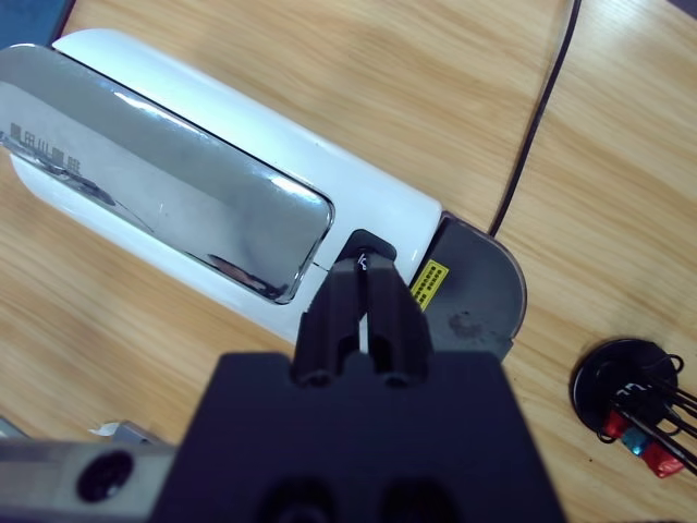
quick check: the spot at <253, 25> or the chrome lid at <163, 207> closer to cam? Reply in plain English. In the depth comparison of the spot at <253, 25> and the chrome lid at <163, 207>, the closer one is the chrome lid at <163, 207>.
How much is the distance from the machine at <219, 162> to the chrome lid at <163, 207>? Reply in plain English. The machine at <219, 162> and the chrome lid at <163, 207> sit about 0.031 m from each other.
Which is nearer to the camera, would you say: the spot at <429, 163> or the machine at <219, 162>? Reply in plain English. Of the two, the spot at <429, 163> and the machine at <219, 162>, the one nearest the camera is the machine at <219, 162>.
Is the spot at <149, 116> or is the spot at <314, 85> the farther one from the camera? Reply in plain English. Depth comparison of the spot at <149, 116> and the spot at <314, 85>: the farther is the spot at <314, 85>.
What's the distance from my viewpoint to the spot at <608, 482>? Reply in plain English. The spot at <608, 482> appears at a camera distance of 0.359 m.
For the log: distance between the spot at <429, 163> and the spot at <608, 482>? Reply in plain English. Going straight from the spot at <429, 163> to the spot at <608, 482> covers 0.409 m.
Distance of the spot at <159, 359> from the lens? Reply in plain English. The distance between the lens and the spot at <159, 359> is 0.385 m.
